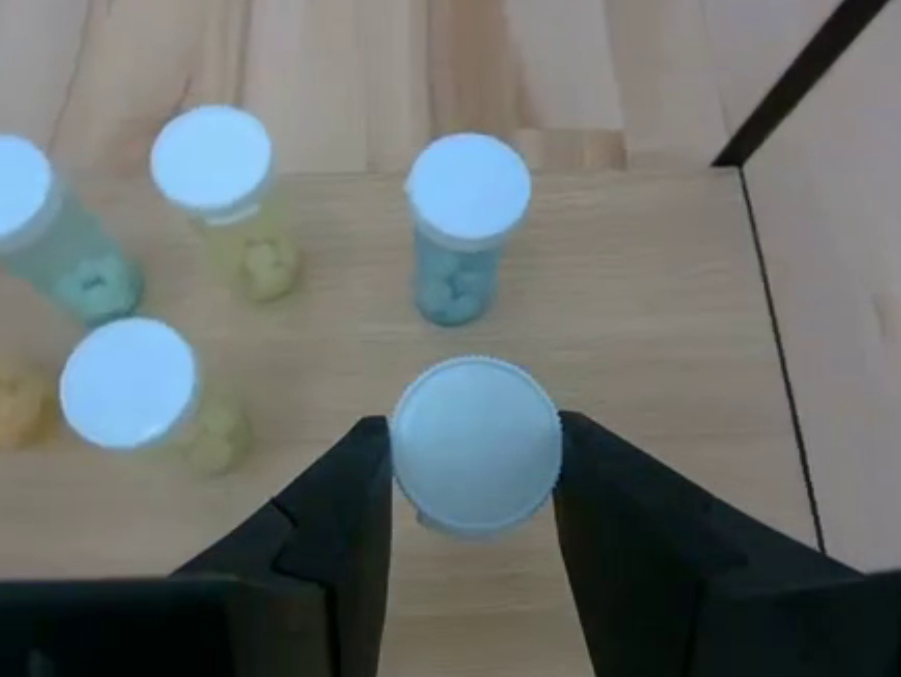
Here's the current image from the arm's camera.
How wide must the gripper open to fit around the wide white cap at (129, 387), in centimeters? Approximately 2.7 cm.
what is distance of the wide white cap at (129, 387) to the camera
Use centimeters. The wide white cap at (129, 387) sits about 13.0 cm away.
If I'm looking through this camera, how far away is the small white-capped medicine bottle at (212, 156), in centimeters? About 14.7 cm.
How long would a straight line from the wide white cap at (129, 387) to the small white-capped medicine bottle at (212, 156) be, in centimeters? I'd say 5.3 cm.
